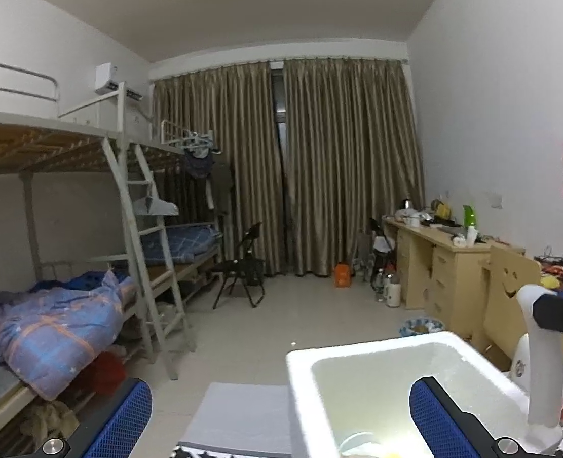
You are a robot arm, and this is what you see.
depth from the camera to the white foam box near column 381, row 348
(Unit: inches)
Depth: 10.2 inches.
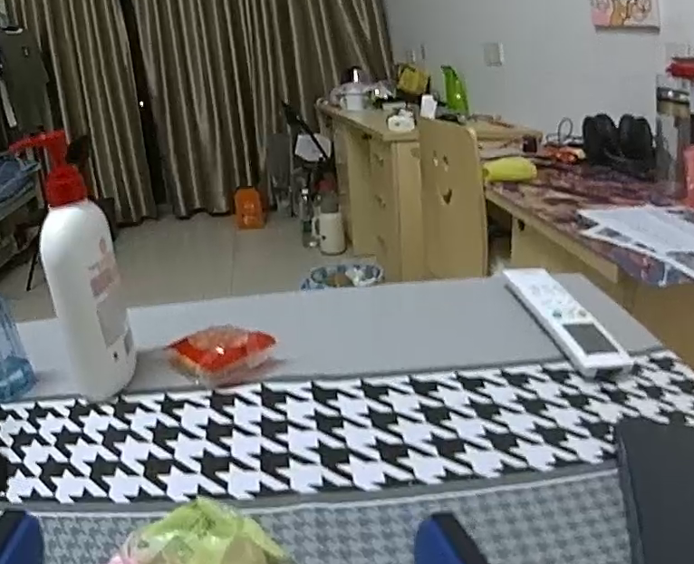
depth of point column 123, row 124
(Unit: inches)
Depth: 137.3 inches.
